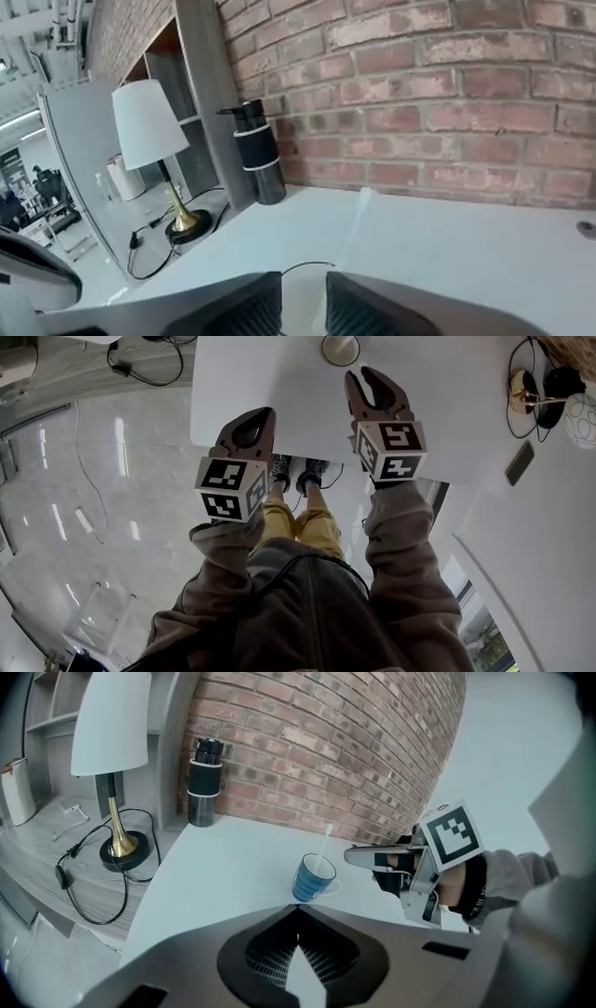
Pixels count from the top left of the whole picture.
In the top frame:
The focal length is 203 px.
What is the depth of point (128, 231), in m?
0.541
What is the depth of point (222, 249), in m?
0.375
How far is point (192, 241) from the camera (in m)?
0.448
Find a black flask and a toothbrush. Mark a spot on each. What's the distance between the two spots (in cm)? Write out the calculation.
Black flask: at (258, 152), depth ≈ 44.3 cm
Toothbrush: at (357, 215), depth ≈ 39.4 cm
Gap across the image ≈ 24.5 cm
Depth gap = 44.3 − 39.4 = 4.9 cm
Distance = √(gap across the image² + depth gap²) = √(24.5² + 4.9²) = 25.0 cm
